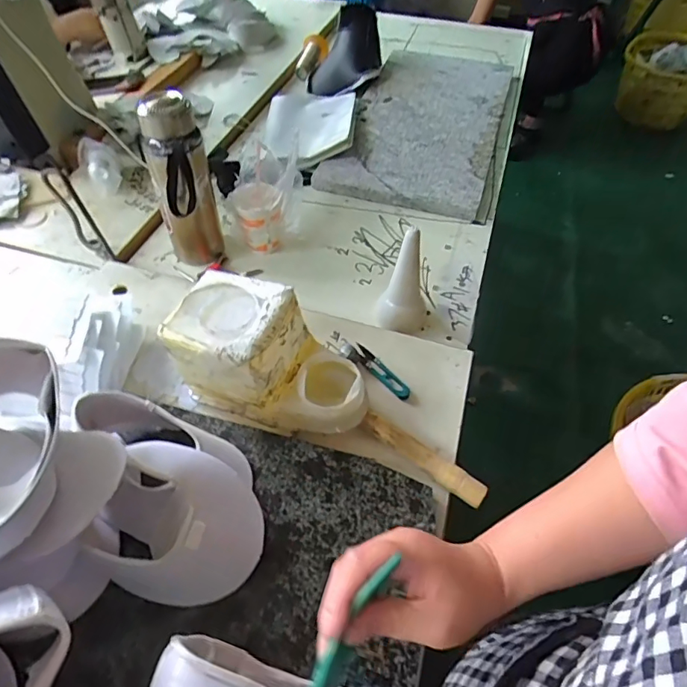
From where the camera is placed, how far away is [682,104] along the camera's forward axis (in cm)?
211.1

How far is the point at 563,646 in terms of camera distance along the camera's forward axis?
1.072ft

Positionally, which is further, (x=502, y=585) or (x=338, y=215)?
(x=338, y=215)

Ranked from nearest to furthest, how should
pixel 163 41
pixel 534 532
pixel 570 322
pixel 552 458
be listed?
pixel 534 532 < pixel 163 41 < pixel 552 458 < pixel 570 322

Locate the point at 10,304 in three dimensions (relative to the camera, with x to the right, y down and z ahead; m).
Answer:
(-0.446, -0.052, 0.671)

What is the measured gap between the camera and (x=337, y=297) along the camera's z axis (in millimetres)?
733

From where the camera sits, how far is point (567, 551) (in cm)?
34.3

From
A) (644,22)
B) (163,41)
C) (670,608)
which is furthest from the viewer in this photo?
(644,22)

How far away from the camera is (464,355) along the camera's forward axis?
2.153 feet

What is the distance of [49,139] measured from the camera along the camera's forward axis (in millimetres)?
858

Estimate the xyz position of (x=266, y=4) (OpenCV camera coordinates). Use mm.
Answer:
(-194, -852, 1262)

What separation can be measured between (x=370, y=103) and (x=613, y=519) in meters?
0.936

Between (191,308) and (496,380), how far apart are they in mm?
1165

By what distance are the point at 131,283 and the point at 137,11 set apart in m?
0.871

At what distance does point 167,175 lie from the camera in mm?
648

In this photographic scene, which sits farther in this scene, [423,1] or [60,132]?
[423,1]

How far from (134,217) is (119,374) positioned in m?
0.358

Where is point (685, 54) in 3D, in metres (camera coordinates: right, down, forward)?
(1.473, -1.244, 2.163)

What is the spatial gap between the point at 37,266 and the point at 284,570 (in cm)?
57.8

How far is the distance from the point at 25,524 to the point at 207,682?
0.167 metres

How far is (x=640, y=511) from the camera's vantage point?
33.7 cm

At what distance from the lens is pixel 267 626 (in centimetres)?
43.9

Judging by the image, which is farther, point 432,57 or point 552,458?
point 552,458
